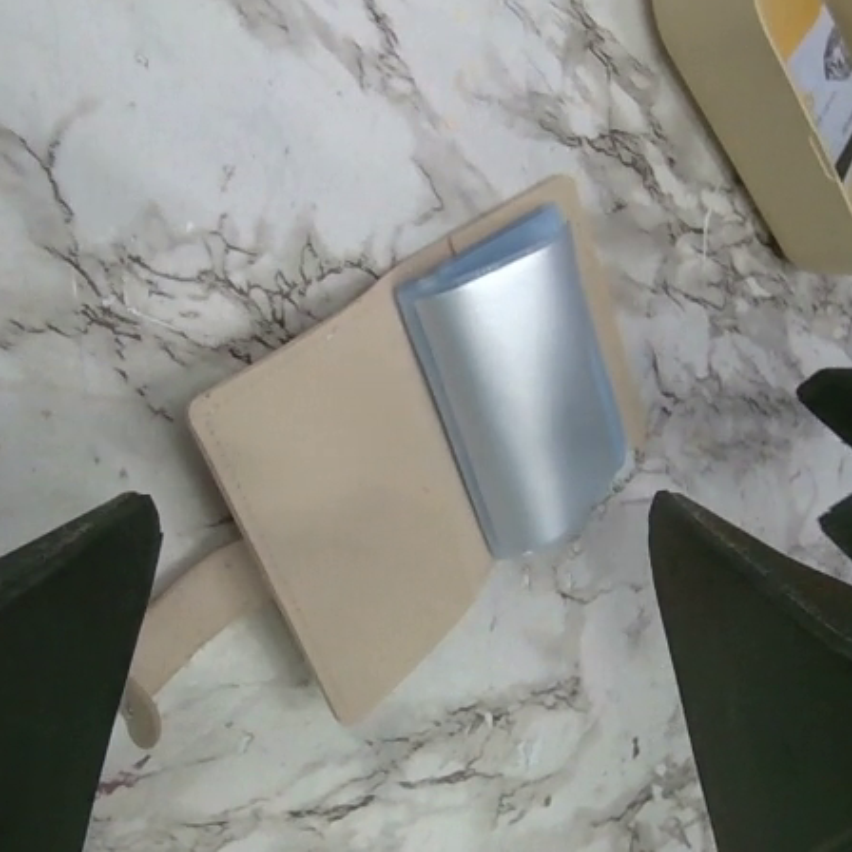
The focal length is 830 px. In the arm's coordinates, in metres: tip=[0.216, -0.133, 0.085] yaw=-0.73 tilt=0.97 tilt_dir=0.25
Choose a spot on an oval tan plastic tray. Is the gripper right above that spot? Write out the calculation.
Oval tan plastic tray: pixel (847, 225)
Where the gripper would land: (232, 456)
Offset right in the picture ≈ 0.250 m
Offset up in the picture ≈ 0.069 m
Picture right, in the arm's axes = (cos(yaw), sin(yaw)) = (cos(-0.73), sin(-0.73)) = (0.745, -0.667)
Picture up, in the arm's axes = (-sin(yaw), cos(yaw)) = (0.667, 0.745)
Move = offset right · picture right + offset up · picture up = 0.250 · (0.745, -0.667) + 0.069 · (0.667, 0.745) = (0.232, -0.115) m
Target = tip + move = (0.216, -0.133) + (0.232, -0.115) = (0.448, -0.248) m
Length of the move = √(0.232² + (-0.115)²) = 0.259 m
Lined up (within 0.02 m)? 0.259 ≥ 0.02, so no
